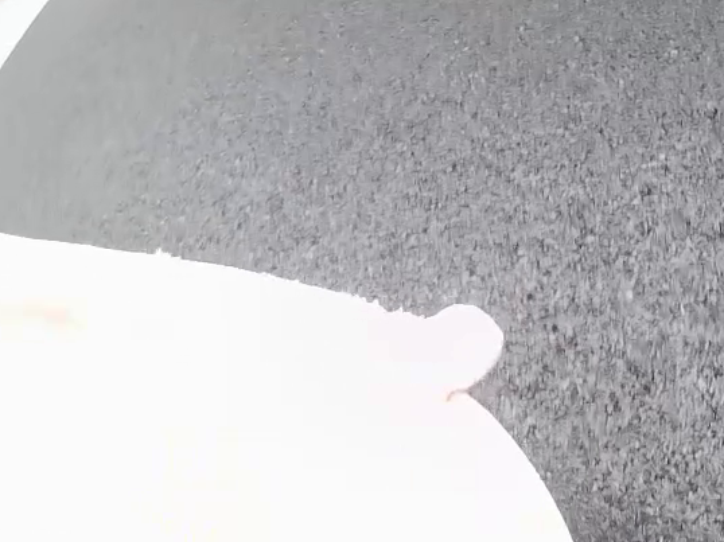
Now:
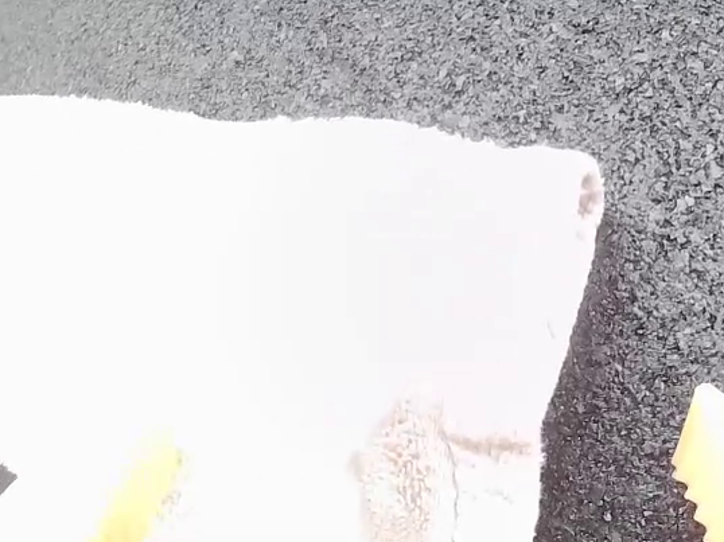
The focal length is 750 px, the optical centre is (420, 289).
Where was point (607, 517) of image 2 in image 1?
out of view
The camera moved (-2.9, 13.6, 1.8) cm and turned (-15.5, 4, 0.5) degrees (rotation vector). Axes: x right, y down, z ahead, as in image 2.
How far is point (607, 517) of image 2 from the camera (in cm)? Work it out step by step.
Match in image 1: out of view, so can't triangulate
Estimated depth ≈ 11.4 cm
